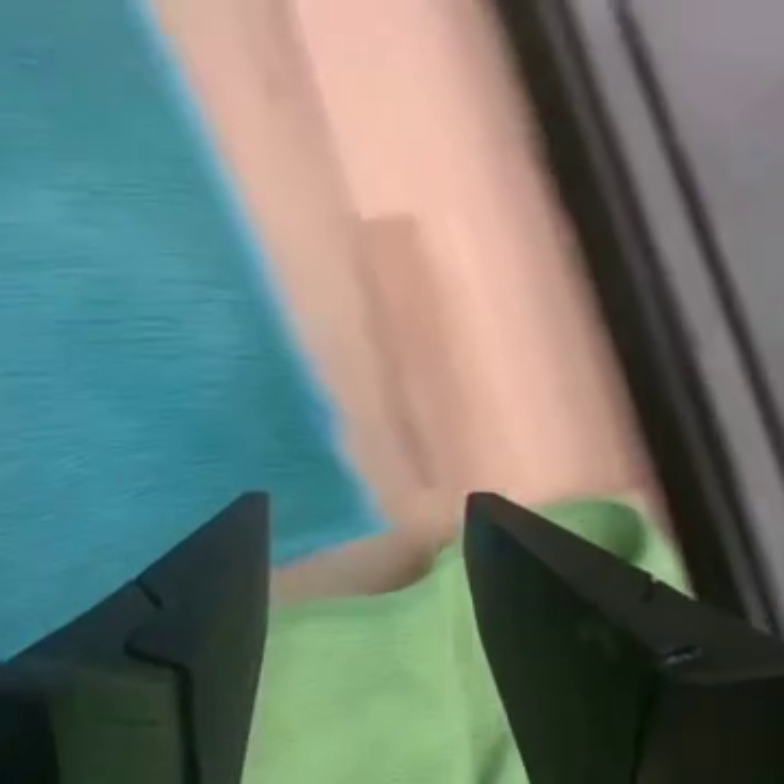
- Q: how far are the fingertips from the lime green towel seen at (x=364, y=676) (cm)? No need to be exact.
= 9
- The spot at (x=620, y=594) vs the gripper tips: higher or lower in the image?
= lower
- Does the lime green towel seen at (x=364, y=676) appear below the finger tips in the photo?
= yes
